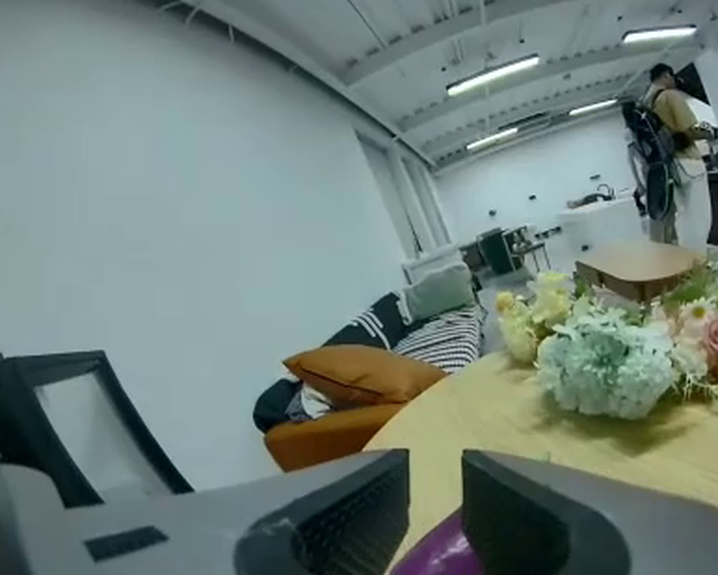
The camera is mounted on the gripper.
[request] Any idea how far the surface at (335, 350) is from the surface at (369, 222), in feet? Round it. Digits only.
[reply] 6
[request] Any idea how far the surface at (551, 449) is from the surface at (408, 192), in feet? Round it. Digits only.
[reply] 14
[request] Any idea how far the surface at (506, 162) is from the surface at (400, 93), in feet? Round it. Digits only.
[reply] 8
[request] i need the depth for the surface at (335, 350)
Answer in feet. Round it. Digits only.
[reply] 3
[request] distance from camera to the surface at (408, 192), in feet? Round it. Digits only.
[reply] 14
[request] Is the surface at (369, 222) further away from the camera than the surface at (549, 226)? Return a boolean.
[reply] false
